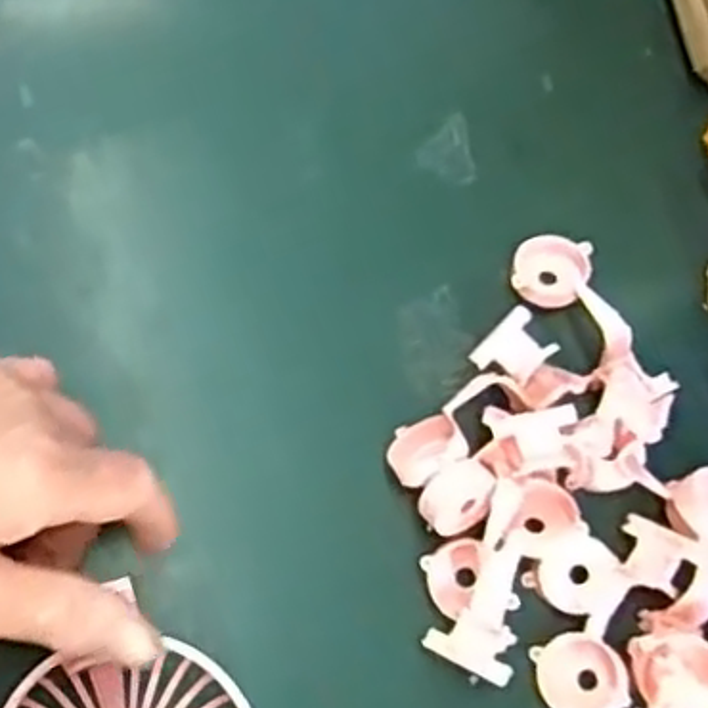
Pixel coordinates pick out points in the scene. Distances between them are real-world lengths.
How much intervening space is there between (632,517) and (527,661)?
0.217 ft

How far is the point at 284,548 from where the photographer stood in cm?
40.5

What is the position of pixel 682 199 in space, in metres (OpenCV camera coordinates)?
(0.133, -0.065, 0.475)

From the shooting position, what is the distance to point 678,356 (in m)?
0.46

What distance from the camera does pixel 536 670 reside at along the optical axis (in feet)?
1.34

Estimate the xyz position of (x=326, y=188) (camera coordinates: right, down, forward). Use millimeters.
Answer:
(-13, -69, 448)

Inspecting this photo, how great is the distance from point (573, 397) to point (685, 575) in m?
0.07

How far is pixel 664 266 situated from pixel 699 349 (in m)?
0.04

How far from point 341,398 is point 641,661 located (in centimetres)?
13.6

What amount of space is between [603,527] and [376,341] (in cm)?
10.8

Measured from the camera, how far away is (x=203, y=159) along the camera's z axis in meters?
0.45

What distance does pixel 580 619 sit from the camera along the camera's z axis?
1.341ft

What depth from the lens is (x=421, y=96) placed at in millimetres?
469

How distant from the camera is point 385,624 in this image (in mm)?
403

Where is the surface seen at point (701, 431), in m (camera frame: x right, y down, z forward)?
(0.129, 0.028, 0.443)

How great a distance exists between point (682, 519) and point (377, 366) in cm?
12.1

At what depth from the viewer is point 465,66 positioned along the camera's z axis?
478 mm

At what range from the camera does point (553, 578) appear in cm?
41.4
